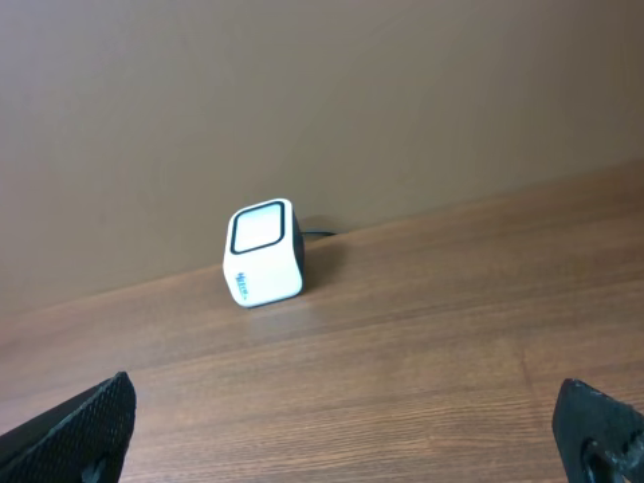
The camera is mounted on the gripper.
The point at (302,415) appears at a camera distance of 354 mm.
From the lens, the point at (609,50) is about 501 mm away.
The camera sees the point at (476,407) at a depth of 305 mm.
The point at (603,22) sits 487 mm from the camera.
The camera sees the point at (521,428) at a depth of 278 mm.
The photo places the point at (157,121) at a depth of 600 mm.
